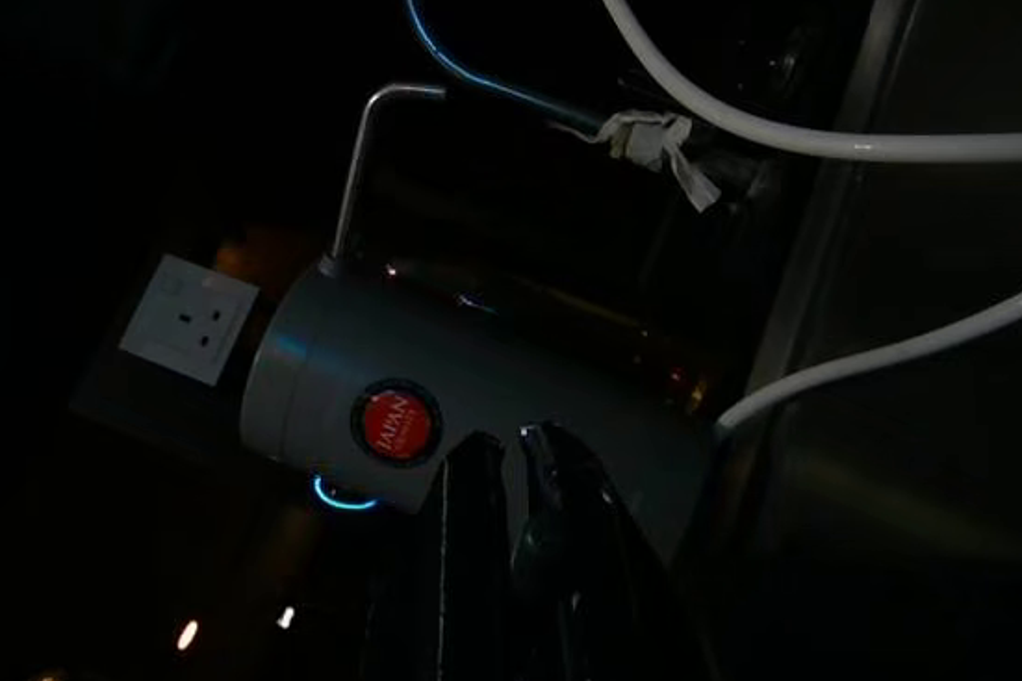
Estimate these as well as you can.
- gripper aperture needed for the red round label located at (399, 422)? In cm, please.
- Roughly 3.7 cm.
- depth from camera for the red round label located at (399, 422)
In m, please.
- It's roughly 0.386 m from the lens.
